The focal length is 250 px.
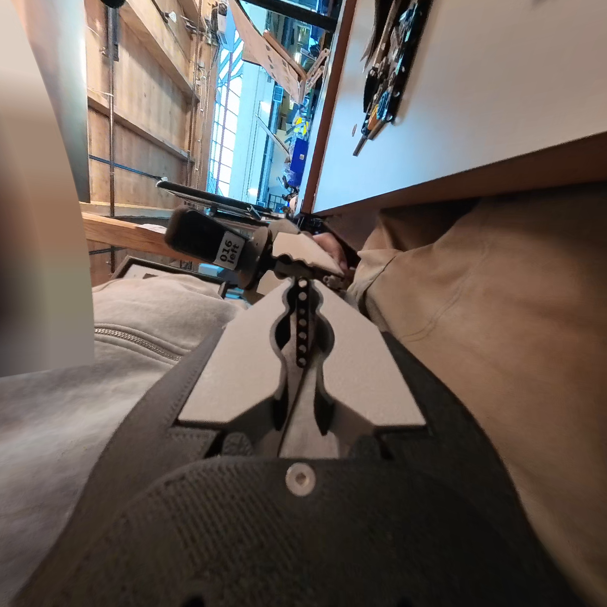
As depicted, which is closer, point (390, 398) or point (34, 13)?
point (390, 398)

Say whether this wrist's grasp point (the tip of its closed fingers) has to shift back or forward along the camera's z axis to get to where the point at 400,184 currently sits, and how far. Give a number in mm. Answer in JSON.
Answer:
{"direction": "forward", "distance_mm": 21}

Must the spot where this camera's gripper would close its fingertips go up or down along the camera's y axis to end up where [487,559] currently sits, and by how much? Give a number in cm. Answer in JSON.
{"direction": "down", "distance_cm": 5.5}

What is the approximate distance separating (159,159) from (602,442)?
20.391ft

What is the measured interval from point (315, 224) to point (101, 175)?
13.174ft

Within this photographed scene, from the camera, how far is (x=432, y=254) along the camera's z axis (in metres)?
0.20

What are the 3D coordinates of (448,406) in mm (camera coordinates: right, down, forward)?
(39, 28, 68)

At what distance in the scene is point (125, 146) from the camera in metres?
3.93

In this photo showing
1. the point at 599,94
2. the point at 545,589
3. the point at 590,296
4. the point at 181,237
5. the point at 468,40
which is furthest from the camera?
the point at 181,237

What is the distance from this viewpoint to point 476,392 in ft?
0.43

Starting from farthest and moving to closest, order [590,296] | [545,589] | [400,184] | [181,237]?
[181,237]
[400,184]
[590,296]
[545,589]

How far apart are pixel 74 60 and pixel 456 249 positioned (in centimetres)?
312.3

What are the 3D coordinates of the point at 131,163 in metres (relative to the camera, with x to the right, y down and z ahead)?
(-2.802, -2.282, 4.146)

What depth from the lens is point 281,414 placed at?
0.08m

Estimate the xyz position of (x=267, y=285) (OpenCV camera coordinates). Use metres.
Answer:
(-0.034, -0.018, 0.243)

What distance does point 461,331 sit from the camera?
0.15 metres

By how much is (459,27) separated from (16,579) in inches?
13.73

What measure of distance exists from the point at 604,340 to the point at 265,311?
0.433 ft

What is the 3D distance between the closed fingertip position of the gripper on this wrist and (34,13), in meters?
3.06

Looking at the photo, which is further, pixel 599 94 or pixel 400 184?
pixel 400 184

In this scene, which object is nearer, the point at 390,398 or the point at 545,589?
the point at 545,589

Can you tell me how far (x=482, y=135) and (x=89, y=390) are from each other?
0.28 metres

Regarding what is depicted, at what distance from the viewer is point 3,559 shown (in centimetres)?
11.7

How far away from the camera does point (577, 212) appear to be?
0.358 feet

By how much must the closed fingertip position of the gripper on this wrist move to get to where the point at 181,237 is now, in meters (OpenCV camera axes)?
(-0.116, -0.049, 0.090)

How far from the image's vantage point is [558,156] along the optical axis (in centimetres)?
7.7

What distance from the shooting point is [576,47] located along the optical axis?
0.234ft
